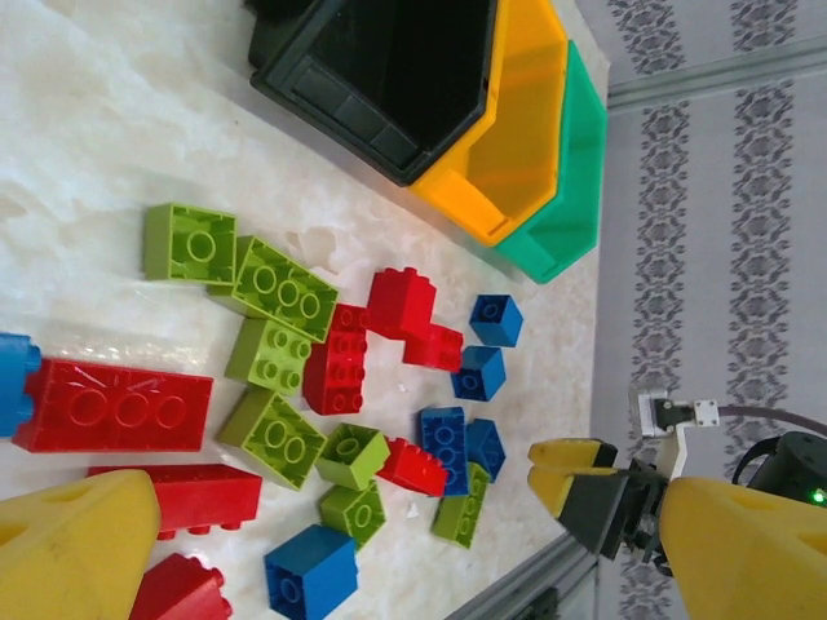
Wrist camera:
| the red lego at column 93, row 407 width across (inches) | 1.2 |
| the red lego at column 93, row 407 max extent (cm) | 6.4 |
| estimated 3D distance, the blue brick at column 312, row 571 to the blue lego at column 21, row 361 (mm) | 172 |
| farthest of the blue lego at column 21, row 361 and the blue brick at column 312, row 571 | blue brick |
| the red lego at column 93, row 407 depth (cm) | 18.2 |
